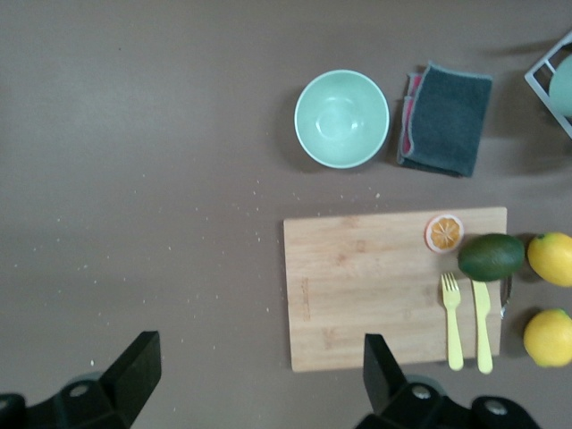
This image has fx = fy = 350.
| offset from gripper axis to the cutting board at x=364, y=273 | 126 mm to the right, 64 mm down |
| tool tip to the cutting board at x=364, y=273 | 366 mm |
